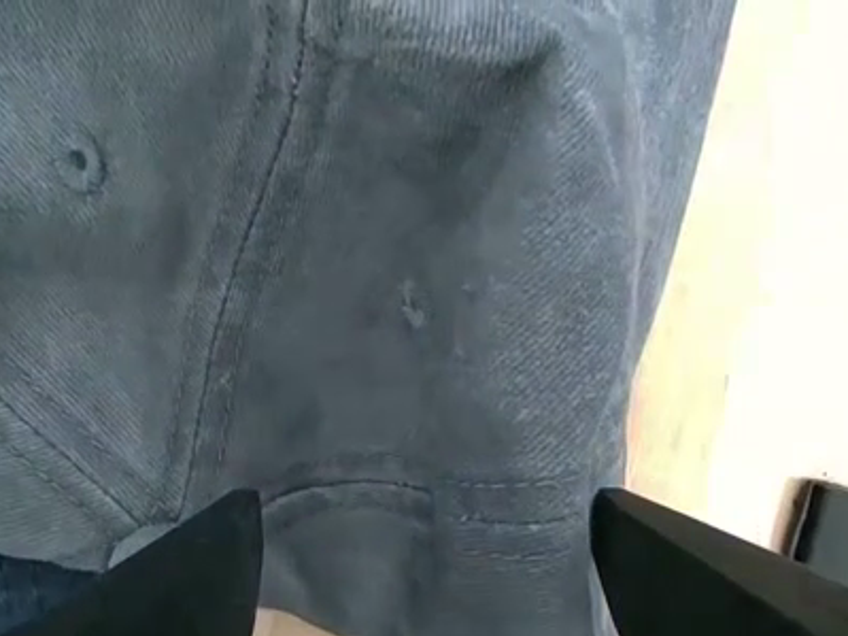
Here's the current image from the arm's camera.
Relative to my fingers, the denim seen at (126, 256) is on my left.
